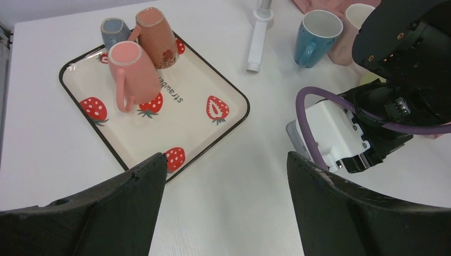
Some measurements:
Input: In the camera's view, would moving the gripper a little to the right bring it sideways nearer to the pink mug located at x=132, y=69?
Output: no
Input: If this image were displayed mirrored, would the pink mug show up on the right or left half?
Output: right
